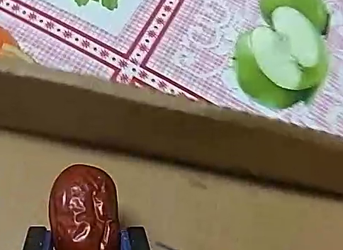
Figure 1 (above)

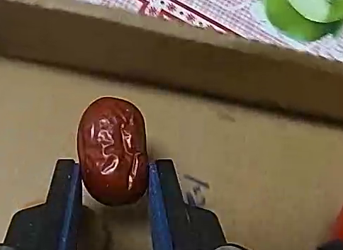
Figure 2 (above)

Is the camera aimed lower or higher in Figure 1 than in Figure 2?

Higher.

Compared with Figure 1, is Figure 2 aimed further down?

Yes.

